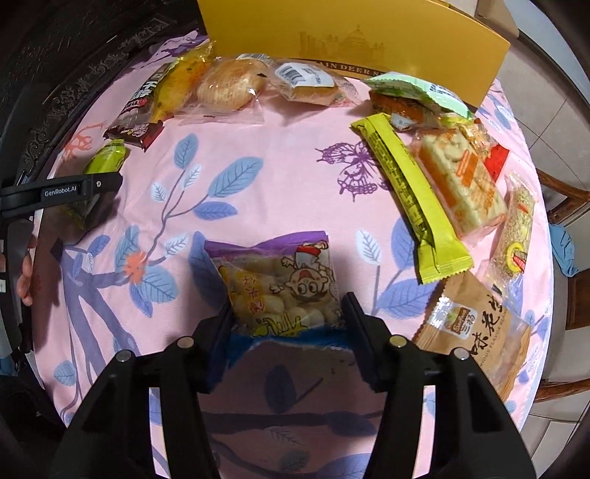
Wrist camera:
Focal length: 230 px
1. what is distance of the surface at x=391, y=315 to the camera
about 4.7 inches
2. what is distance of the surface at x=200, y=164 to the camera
about 6.6 inches
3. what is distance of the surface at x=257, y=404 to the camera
about 4.2 inches
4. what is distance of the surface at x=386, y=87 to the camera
about 5.2 inches
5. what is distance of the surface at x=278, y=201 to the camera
about 5.9 inches
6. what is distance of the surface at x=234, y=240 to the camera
about 5.6 inches
